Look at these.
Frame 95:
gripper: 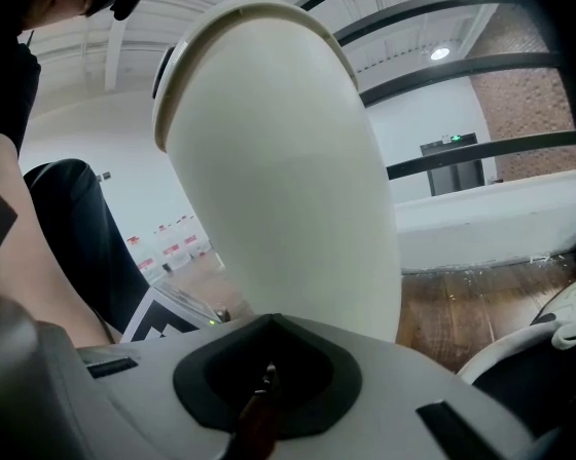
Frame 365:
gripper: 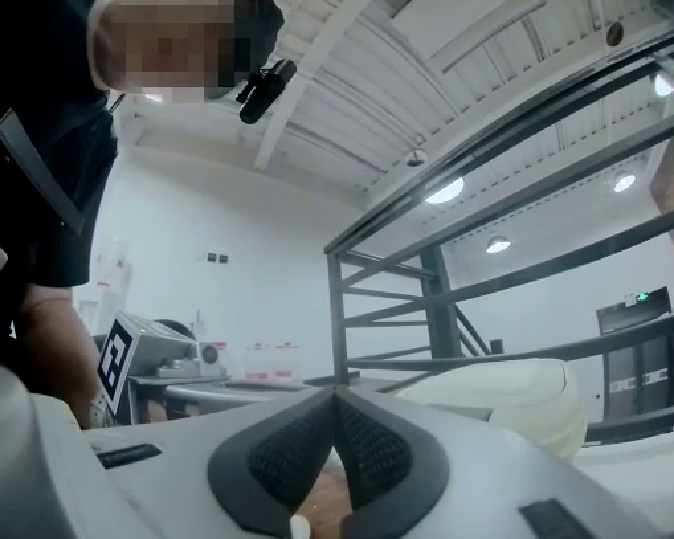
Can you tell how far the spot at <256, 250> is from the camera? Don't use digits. Two hundred fifty-one centimetres.
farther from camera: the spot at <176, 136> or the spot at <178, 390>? The spot at <176, 136>.
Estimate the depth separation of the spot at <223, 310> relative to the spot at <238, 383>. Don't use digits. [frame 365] One hundred eighty-eight centimetres.
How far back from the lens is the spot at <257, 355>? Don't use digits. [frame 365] Two hundred two centimetres.
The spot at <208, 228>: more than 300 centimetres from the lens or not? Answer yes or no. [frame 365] No.
